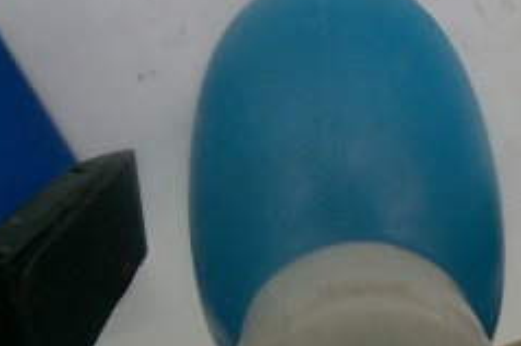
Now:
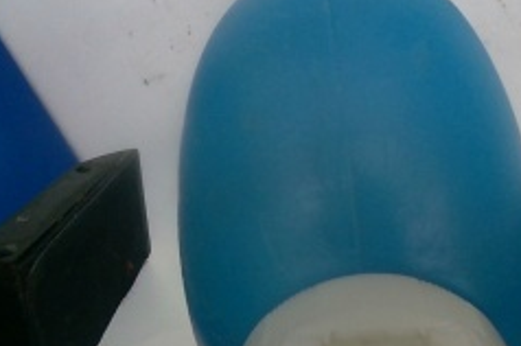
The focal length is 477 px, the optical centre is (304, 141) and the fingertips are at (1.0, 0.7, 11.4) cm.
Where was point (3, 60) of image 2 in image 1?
out of view
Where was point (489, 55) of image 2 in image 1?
[463, 66]
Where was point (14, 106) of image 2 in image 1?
[10, 99]
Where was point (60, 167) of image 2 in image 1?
[56, 162]
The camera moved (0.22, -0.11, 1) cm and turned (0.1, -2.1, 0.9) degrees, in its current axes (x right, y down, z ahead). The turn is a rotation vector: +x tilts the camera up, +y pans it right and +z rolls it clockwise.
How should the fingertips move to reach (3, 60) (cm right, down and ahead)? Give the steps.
Same point in image 1: out of view, so can't triangulate
Estimated depth ~ 20.8 cm
Right of the camera ~ -13.3 cm
Down from the camera ~ -3.6 cm
From the fingertips = (right, down, depth) - fingertips = (-13.3, -3.6, 20.8) - (1.0, 0.7, 11.4) = (-14.3, -4.3, 9.4) cm
Between the fingers? no
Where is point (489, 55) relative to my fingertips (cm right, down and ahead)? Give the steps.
Same point in image 1: (463, 66)
Lens distortion: small
Corrected for the turn = (463, 66) rotated by (-0.1, 2.1, -0.9) degrees = (481, 63)
Shift in x = 481 - 489 = -8 px, too small to triangulate
Estimated depth ~ 21.3 cm
Right of the camera = (x - centre x) * depth / focal length = (489 - 304) * 21.3 / 477 = 8.3 cm
Down from the camera = (y - centre y) * depth / focal length = (55 - 141) * 21.3 / 477 = -3.8 cm
From the fingertips = (right, down, depth) - fingertips = (8.3, -3.8, 21.3) - (1.0, 0.7, 11.4) = (7.3, -4.5, 9.9) cm
Between the fingers? no
